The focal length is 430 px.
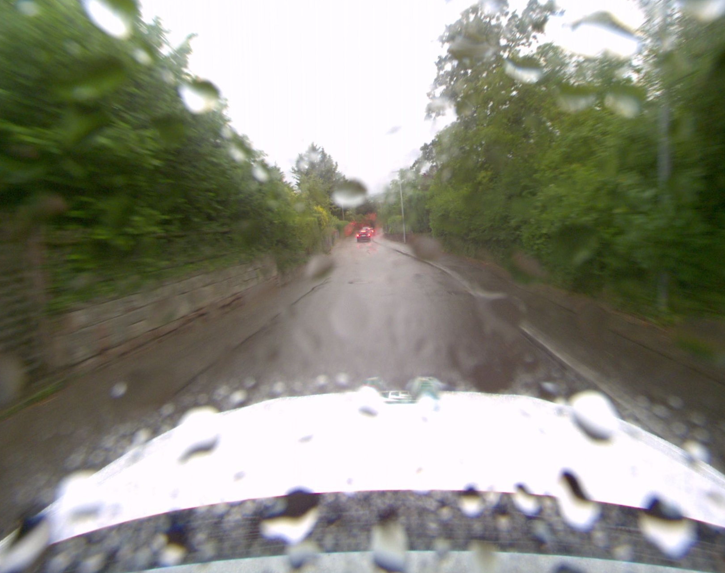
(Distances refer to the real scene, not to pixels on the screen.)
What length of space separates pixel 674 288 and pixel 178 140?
23.2 feet

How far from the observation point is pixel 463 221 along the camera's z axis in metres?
17.2

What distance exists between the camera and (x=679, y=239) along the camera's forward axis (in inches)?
179

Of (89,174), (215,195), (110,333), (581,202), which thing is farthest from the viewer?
(215,195)

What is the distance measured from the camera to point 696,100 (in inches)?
144

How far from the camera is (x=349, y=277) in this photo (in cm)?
1440

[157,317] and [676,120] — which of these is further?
[157,317]

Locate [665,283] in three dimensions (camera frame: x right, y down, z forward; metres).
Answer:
(3.86, -0.04, 5.26)

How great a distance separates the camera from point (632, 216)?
218 inches

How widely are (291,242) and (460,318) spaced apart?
831 cm

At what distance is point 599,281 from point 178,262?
6877 millimetres

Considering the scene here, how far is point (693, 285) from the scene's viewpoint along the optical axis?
4829 millimetres

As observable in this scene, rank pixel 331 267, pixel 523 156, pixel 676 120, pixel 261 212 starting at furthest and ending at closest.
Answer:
pixel 331 267 → pixel 523 156 → pixel 261 212 → pixel 676 120

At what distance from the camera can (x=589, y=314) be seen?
6219mm

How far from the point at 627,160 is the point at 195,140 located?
21.1ft

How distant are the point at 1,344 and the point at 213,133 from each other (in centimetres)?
518

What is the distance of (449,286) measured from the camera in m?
11.0

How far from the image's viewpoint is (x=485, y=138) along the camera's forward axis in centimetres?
1033

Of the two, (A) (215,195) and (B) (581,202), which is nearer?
(B) (581,202)

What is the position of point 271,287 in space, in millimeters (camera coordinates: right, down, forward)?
(-2286, -41, 11328)

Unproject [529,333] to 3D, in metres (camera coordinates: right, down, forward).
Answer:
(2.24, 0.60, 5.75)

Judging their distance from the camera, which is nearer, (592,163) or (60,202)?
(60,202)

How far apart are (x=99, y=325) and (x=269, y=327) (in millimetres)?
2465
